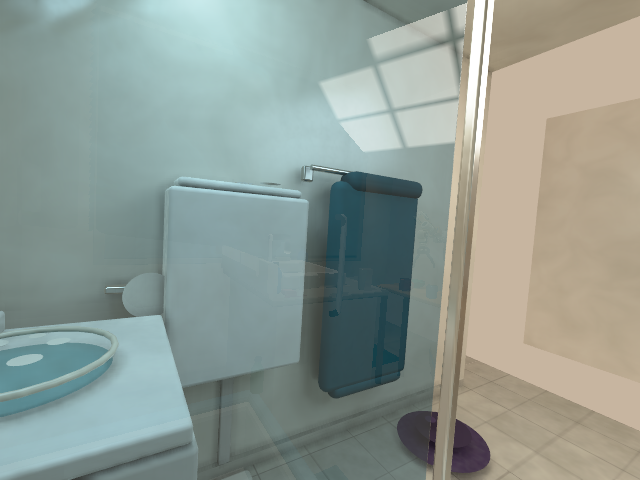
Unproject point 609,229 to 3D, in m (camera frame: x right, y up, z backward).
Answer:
(2.822, 0.102, -2.988)

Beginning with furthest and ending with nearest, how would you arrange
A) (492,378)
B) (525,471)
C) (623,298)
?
(623,298) → (492,378) → (525,471)

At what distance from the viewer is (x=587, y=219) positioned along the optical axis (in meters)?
3.134

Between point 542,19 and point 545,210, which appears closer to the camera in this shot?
point 542,19

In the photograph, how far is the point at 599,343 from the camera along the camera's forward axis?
9.949 feet

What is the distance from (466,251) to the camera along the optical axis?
623mm

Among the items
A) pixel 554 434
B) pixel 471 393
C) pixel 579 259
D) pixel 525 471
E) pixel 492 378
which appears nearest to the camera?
pixel 525 471

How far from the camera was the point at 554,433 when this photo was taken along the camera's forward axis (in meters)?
1.997

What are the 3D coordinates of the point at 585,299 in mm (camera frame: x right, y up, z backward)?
(2714, -608, -3133)

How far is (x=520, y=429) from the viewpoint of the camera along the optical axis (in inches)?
79.39

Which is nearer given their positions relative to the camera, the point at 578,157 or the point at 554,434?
the point at 554,434

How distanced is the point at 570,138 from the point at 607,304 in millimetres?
1740

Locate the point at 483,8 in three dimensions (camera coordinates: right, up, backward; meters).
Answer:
(0.318, 0.450, -0.596)

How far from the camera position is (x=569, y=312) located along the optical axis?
3.245m

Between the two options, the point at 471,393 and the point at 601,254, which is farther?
the point at 601,254

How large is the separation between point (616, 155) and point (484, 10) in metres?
3.489

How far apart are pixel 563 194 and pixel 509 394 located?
223.1cm

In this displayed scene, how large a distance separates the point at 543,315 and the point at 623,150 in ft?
5.971

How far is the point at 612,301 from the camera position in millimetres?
2958

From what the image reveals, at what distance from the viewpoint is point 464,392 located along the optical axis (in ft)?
7.987

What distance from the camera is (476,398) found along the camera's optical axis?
2358 millimetres

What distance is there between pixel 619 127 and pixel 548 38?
1714 millimetres

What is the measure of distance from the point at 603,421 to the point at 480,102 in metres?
2.769
